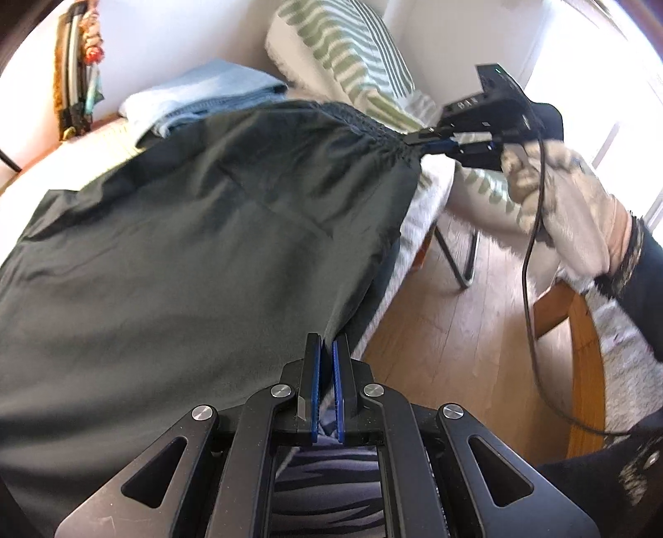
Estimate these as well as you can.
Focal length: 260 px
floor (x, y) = (456,331)
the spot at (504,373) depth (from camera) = 79 cm
